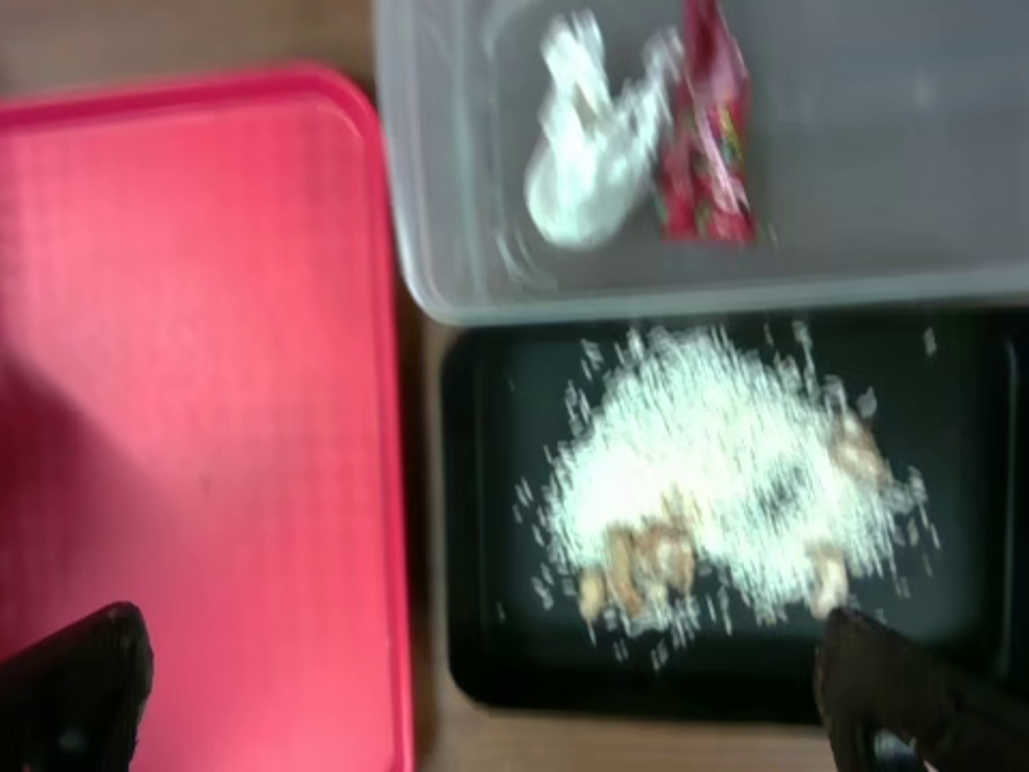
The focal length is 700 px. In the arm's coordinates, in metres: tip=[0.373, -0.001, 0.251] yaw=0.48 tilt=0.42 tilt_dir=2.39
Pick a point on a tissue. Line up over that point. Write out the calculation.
Tissue: pixel (584, 140)
Going straight down, the gripper lands at: (560, 436)
Gap right in the image ≈ 0.011 m
Gap up in the image ≈ 0.133 m
Image right, in the arm's axes = (cos(yaw), sin(yaw)) = (cos(0.48), sin(0.48)) = (0.887, 0.462)
Image up, in the arm's axes = (-sin(yaw), cos(yaw)) = (-0.462, 0.887)
Move = gap right × image right + gap up × image up = 0.011 × (0.887, 0.462) + 0.133 × (-0.462, 0.887) = (-0.052, 0.123) m
Goal = tip + move = (0.373, -0.001) + (-0.052, 0.123) = (0.321, 0.122) m
Length of the move = √((-0.052)² + 0.123²) = 0.134 m
Lined up before the move (within 0.02 m)? 0.134 ≥ 0.02, so no
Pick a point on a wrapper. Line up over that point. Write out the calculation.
Wrapper: pixel (708, 129)
Going straight down, the gripper lands at: (560, 436)
Gap right in the image ≈ 0.066 m
Gap up in the image ≈ 0.142 m
Image right, in the arm's axes = (cos(yaw), sin(yaw)) = (cos(0.48), sin(0.48)) = (0.887, 0.462)
Image up, in the arm's axes = (-sin(yaw), cos(yaw)) = (-0.462, 0.887)
Move = gap right × image right + gap up × image up = 0.066 × (0.887, 0.462) + 0.142 × (-0.462, 0.887) = (-0.007, 0.156) m
Goal = tip + move = (0.373, -0.001) + (-0.007, 0.156) = (0.366, 0.155) m
Length of the move = √((-0.007)² + 0.156²) = 0.156 m
Lined up before the move (within 0.02 m)? 0.156 ≥ 0.02, so no
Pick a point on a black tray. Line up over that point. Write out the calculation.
Black tray: pixel (1002, 537)
Going straight down, the gripper lands at: (560, 436)
Gap right in the image ≈ 0.202 m
Gap up in the image ≈ -0.042 m
Image right, in the arm's axes = (cos(yaw), sin(yaw)) = (cos(0.48), sin(0.48)) = (0.887, 0.462)
Image up, in the arm's axes = (-sin(yaw), cos(yaw)) = (-0.462, 0.887)
Move = gap right × image right + gap up × image up = 0.202 × (0.887, 0.462) + (-0.042) × (-0.462, 0.887) = (0.199, 0.056) m
Goal = tip + move = (0.373, -0.001) + (0.199, 0.056) = (0.572, 0.055) m
Length of the move = √(0.199² + 0.056²) = 0.207 m
Lined up before the move (within 0.02 m)? 0.207 ≥ 0.02, so no
